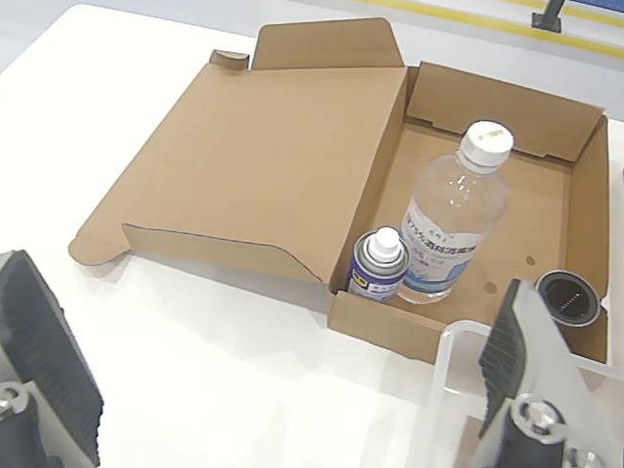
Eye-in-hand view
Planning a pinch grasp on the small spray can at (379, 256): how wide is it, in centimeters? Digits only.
4.1
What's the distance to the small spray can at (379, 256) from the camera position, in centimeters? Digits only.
33.9
